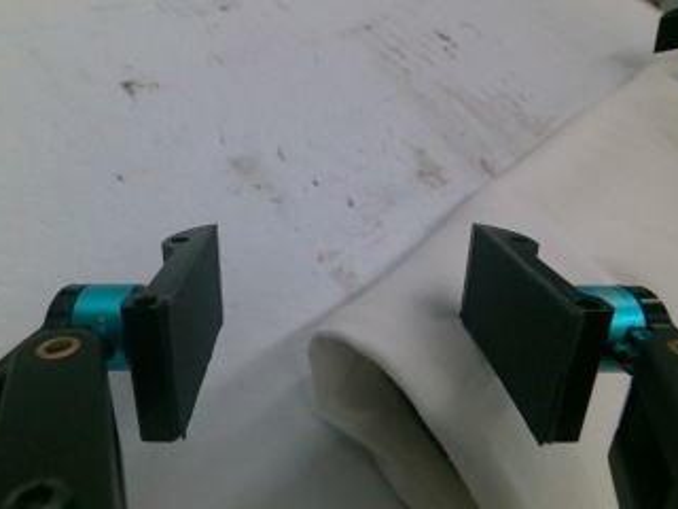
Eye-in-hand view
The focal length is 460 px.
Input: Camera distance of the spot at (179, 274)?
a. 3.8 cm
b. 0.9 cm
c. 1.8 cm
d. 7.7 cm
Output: d
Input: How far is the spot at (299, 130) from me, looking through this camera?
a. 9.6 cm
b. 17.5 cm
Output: b
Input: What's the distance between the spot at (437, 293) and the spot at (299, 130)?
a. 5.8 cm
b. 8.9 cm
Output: b
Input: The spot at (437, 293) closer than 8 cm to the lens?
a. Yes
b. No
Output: b
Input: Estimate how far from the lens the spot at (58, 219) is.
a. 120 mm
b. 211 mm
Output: a
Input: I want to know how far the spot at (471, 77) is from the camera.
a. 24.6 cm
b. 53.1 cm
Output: a
